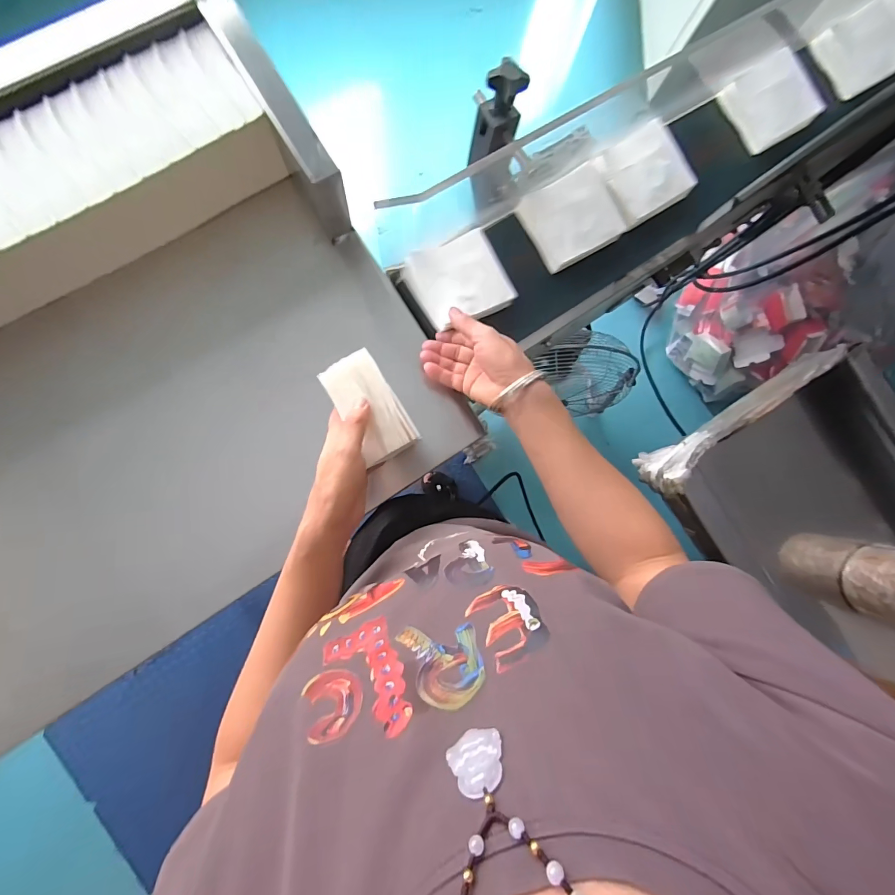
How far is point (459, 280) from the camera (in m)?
0.481
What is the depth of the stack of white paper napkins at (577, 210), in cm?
51.3
